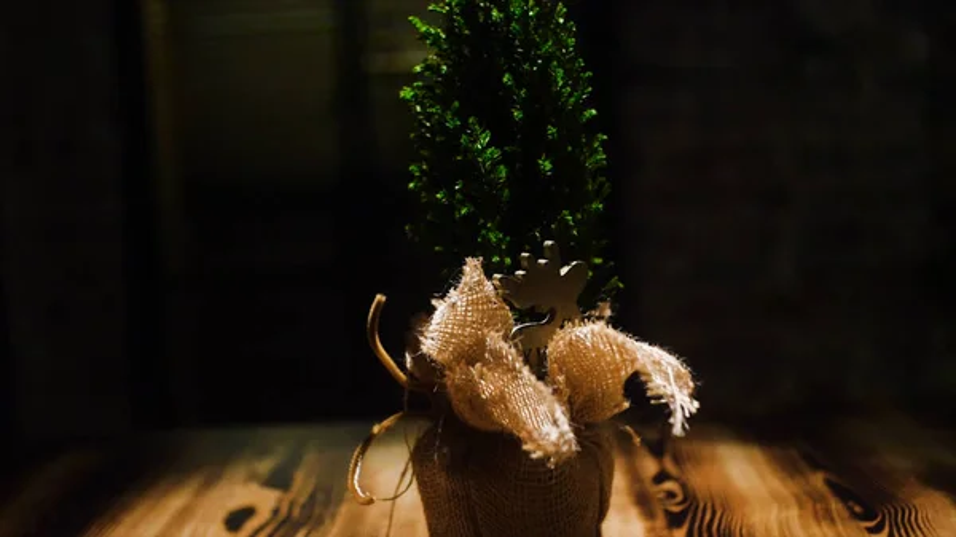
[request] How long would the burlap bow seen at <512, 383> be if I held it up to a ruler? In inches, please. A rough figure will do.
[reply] 6 in
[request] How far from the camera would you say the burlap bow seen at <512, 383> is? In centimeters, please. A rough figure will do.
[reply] 65 cm
